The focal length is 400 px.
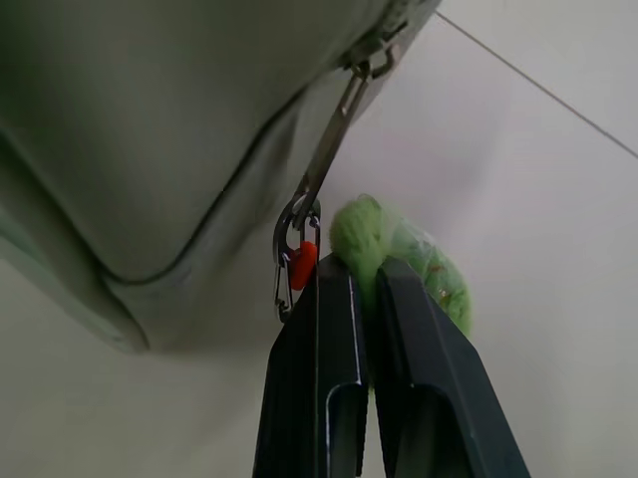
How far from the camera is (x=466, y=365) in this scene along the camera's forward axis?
2.45 inches

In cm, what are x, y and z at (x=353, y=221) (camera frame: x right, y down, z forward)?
(0.9, -0.4, 8.8)

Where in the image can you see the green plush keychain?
(399,254)

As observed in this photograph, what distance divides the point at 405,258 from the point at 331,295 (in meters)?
0.029

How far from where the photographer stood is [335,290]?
0.237ft

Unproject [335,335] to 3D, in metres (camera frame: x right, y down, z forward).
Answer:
(0.004, 0.016, 0.064)

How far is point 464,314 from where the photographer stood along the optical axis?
4.16 inches

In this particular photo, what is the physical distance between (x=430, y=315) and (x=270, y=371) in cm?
2.9

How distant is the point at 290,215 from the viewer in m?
0.092

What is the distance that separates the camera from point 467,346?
65 mm

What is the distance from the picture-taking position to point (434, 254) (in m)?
0.104

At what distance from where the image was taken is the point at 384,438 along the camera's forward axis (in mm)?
70

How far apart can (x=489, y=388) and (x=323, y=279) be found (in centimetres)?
3.3

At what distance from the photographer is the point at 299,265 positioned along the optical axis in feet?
0.306
